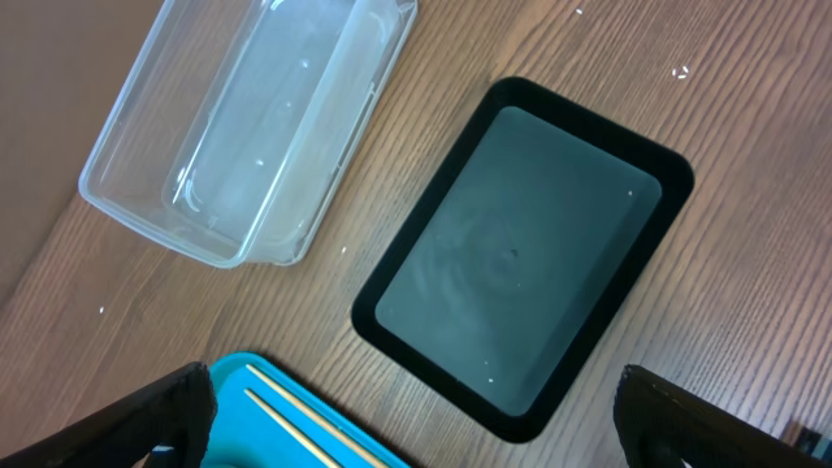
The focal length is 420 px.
Query: Someone facing the camera is told to glance toward the black tray near column 567, row 195. With 12 o'clock straight ahead, should they glance nearer 9 o'clock or 3 o'clock?
Result: 9 o'clock
Query: If this picture were projected onto a translucent screen, which side would the black tray near column 567, row 195 be on for someone watching from behind it: right or left?
Result: Left
